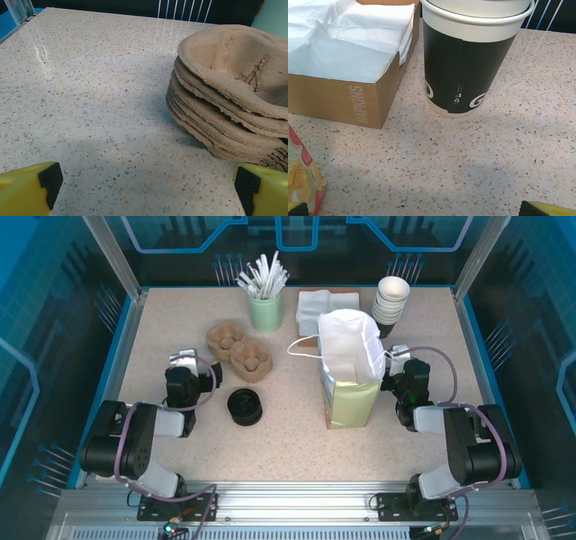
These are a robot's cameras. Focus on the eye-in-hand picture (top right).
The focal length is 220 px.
> How much lateral travel brings the tool tip in line with the cardboard napkin box near (331, 91)? Give it in cm. Return JSON. Count right as positive.
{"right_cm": -7.3}
> Would a 20 centimeters advance of the TCP along its approach vector fall short of the cardboard napkin box near (331, 91)? Return JSON.
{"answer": false}
> image from the wrist: is it up or down to get on the cardboard napkin box near (331, 91)
Return JSON.
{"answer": "up"}
